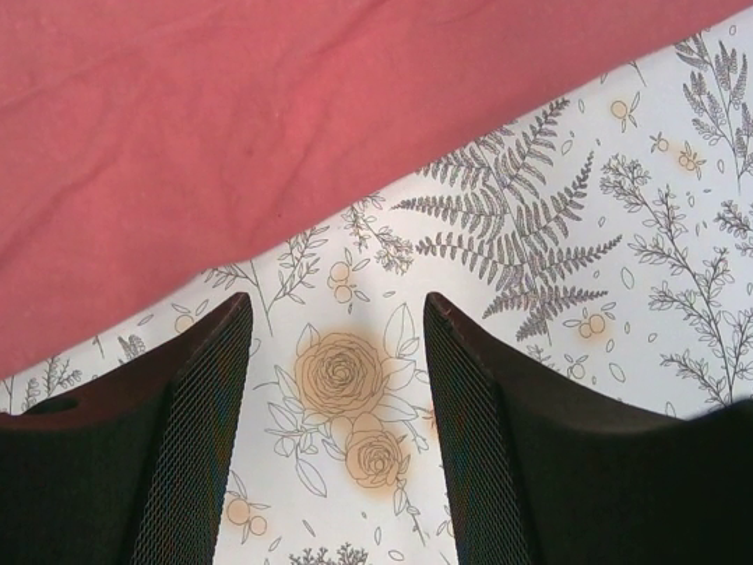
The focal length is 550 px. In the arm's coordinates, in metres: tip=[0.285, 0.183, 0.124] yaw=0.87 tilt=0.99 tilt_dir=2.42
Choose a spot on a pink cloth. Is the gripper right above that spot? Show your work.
Pink cloth: at (147, 90)
Going straight down, the gripper lands at: (331, 304)
Error right in the picture ≈ -0.089 m
Error up in the picture ≈ 0.103 m
Picture right, in the arm's axes = (cos(yaw), sin(yaw)) = (cos(0.87), sin(0.87)) = (0.645, 0.764)
Picture up, in the arm's axes = (-sin(yaw), cos(yaw)) = (-0.764, 0.645)
Move = error right × picture right + error up × picture up = -0.089 × (0.645, 0.764) + 0.103 × (-0.764, 0.645) = (-0.136, -0.002) m
Goal = tip + move = (0.285, 0.183) + (-0.136, -0.002) = (0.149, 0.181) m
Length of the move = √((-0.136)² + (-0.002)²) = 0.136 m
Lined up (within 0.02 m)? 0.136 ≥ 0.02, so no
